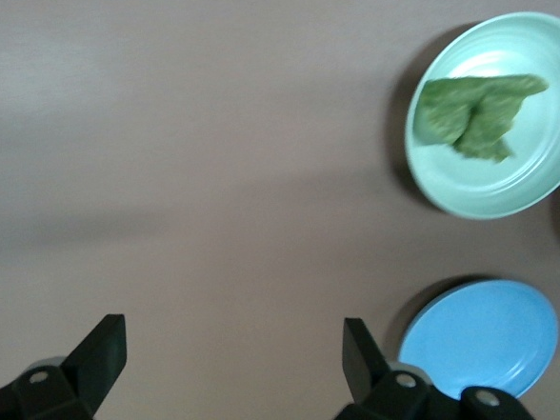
[request] Is it a move to the right to line the TCP up with the mint green plate seen at (522, 196)? (yes/no)
[reply] yes
[request] How should the jaws travel relative to themselves to get to the wrinkly green lettuce seen at (476, 116) (mm)? Leave out the unit. Use signs: + is right and up and forward.
[reply] [227, 122, 211]
[request] How far is it from the fingertips to the blue plate seen at (483, 339) (mm)? Leave out the unit.
[reply] 428
[request] Is the mint green plate seen at (522, 196) still farther away than 350 mm along the line the tool tip is pointing? (yes/no)
[reply] no
